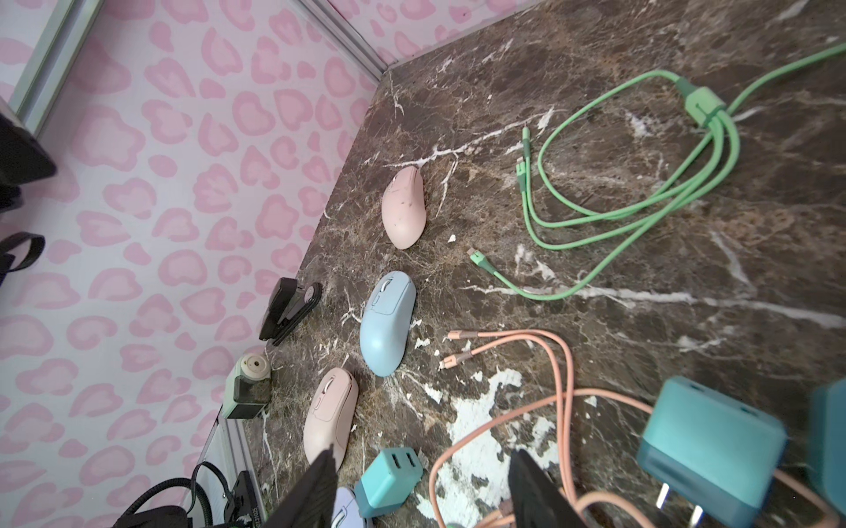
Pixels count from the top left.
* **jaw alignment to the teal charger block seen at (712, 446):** 13.4cm right, 4.3cm down
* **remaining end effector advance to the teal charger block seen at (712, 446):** 2.6cm
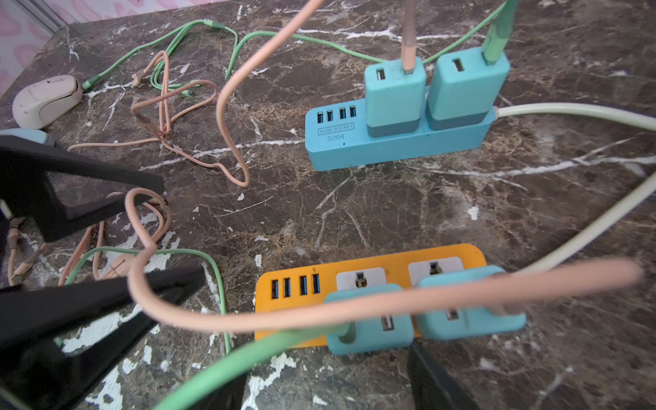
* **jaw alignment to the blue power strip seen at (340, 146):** 1.2cm right, 4.1cm up
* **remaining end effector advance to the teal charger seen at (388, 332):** 0.7cm
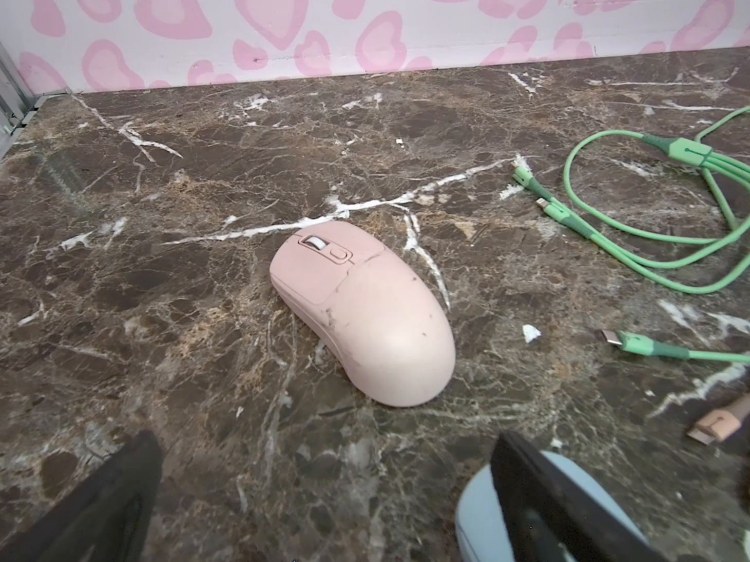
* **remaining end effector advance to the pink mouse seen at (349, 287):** 7.8cm
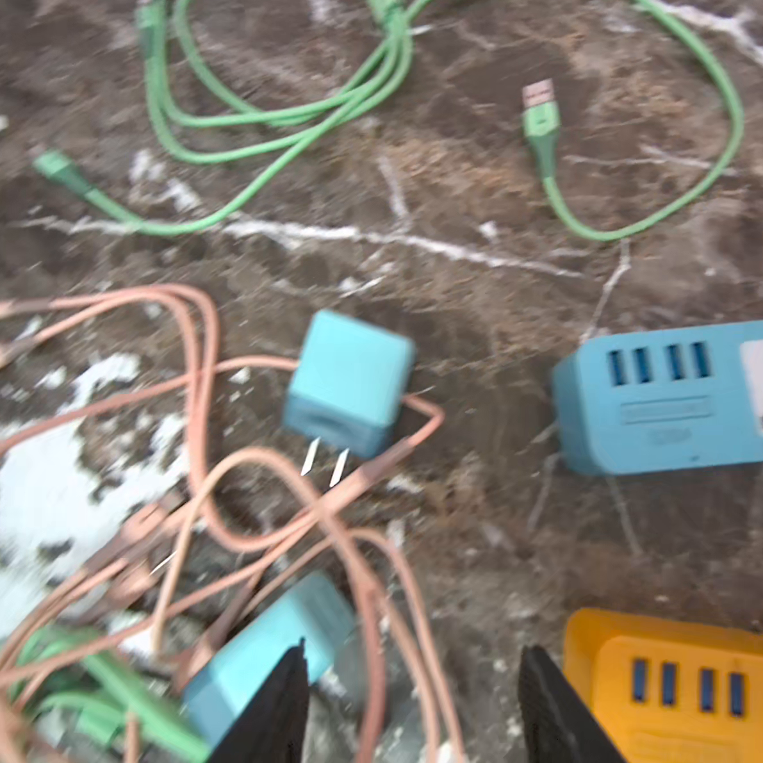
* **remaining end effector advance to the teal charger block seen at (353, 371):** 8.5cm
